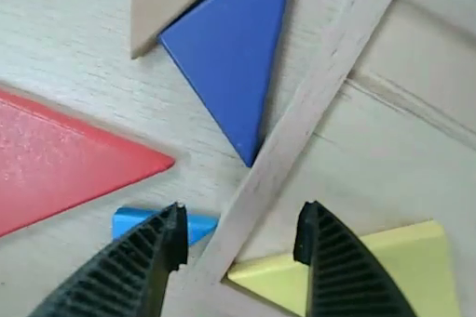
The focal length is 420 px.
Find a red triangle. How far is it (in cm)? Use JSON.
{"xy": [35, 168], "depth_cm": 14.3}
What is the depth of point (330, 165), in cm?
13.5
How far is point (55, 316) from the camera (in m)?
0.088
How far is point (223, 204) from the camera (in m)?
0.145
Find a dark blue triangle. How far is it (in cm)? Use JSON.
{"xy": [235, 47], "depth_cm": 12.5}
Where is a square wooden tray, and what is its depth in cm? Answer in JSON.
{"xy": [314, 102], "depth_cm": 12.6}
